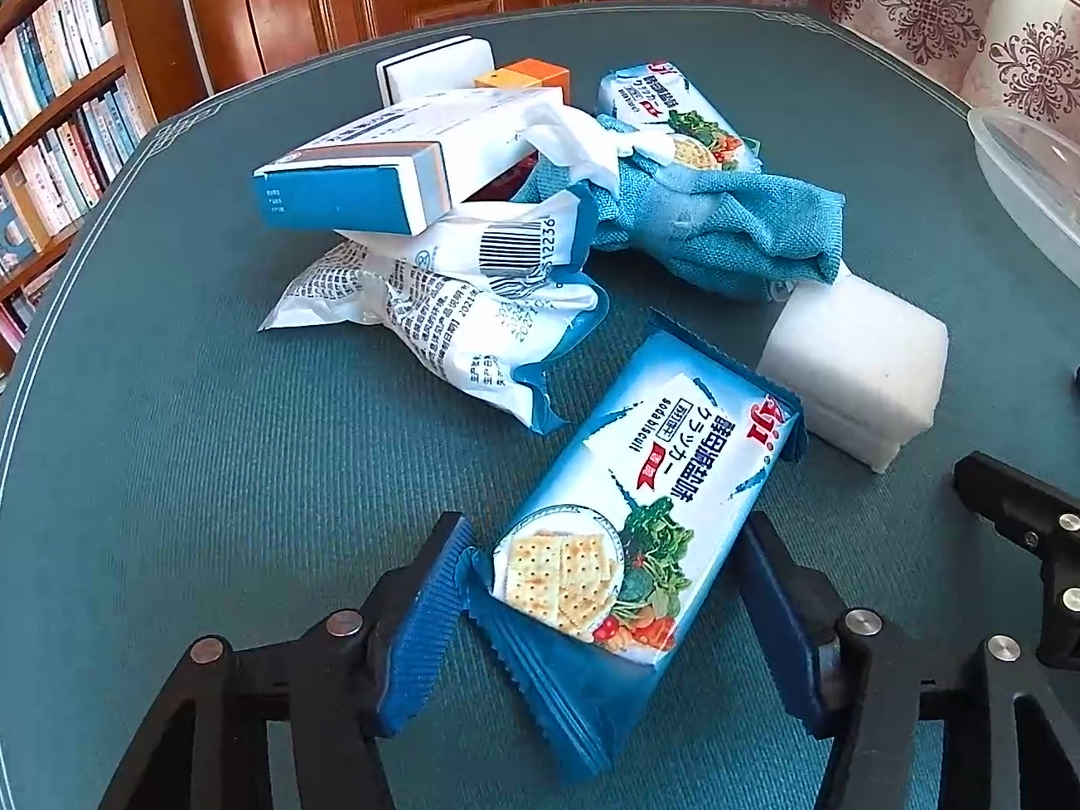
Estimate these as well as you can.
The white sponge block near (859, 353) sits 127 mm from the camera.
Width-wise, the blue cracker packet near (593, 589) comes in at 43 mm.
Looking through the camera, the blue cloth near (735, 233) is about 143 mm away.
